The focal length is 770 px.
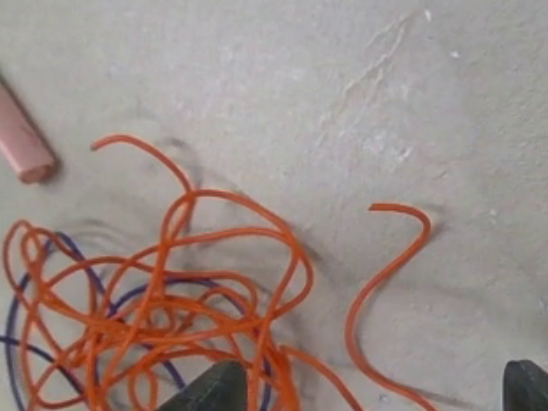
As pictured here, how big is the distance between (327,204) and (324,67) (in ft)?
0.120

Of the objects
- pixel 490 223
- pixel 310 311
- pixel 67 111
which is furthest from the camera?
pixel 67 111

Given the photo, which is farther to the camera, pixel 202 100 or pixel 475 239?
pixel 202 100

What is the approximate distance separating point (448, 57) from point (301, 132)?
4.5 cm

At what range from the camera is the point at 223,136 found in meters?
0.226

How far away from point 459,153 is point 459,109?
0.011 metres

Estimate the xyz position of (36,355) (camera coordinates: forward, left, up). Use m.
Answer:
(0.266, 0.079, -0.051)

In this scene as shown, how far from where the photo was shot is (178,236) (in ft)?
0.773

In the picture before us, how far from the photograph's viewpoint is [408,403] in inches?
8.12

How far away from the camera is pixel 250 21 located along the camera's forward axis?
219 mm

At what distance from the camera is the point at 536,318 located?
0.617 ft

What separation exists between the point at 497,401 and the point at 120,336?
0.384ft

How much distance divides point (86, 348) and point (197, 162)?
2.79 inches

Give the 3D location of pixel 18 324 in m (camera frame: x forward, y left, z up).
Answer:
(0.268, 0.085, -0.041)

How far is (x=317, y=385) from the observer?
219 millimetres

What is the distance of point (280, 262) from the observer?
8.69 inches

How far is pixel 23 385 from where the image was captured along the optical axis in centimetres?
27.0

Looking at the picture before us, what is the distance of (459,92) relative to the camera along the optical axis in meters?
0.194

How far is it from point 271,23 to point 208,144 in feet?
0.127

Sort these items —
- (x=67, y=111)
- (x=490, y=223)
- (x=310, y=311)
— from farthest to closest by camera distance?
(x=67, y=111)
(x=310, y=311)
(x=490, y=223)

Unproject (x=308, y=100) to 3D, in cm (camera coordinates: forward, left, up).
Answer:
(21.3, -1.0, 2.8)
